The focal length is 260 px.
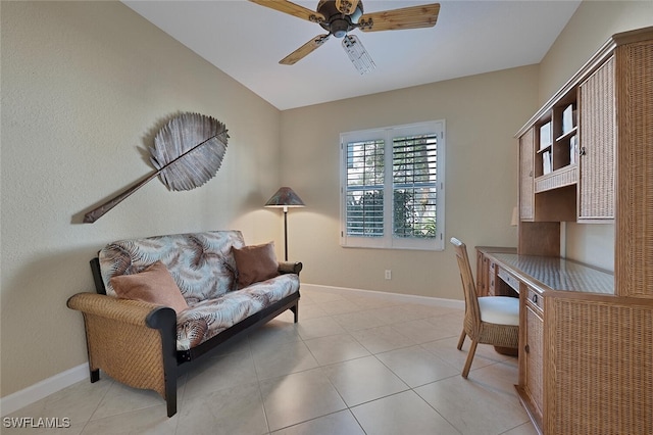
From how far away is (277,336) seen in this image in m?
2.47

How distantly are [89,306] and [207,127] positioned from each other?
1.92 m

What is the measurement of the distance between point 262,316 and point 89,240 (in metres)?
1.39

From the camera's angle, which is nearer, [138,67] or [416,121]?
[138,67]

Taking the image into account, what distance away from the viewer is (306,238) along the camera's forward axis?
13.2ft

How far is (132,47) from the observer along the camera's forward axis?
212 cm

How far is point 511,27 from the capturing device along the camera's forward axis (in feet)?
7.41

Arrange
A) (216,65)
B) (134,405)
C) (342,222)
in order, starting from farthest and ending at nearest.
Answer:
(342,222), (216,65), (134,405)

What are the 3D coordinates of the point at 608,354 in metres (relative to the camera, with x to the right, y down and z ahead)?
(1.27, 0.62, 1.16)

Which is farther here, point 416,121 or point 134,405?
point 416,121

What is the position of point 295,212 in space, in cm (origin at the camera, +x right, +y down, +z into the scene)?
(-49, -7, 409)

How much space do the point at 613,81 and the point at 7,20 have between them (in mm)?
3166

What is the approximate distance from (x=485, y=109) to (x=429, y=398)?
3.03 metres

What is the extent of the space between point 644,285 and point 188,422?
2284 mm

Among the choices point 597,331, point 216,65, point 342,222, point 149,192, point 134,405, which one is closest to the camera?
point 597,331

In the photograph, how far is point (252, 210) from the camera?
3570mm

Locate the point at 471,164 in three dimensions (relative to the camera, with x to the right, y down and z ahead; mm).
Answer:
(1730, -625, 3080)

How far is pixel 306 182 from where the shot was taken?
3.98 m

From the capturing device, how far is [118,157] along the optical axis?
2.03 m

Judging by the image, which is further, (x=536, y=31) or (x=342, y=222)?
(x=342, y=222)

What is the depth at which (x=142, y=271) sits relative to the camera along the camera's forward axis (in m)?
1.91

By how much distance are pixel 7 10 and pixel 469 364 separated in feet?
11.8

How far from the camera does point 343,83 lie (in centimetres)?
326
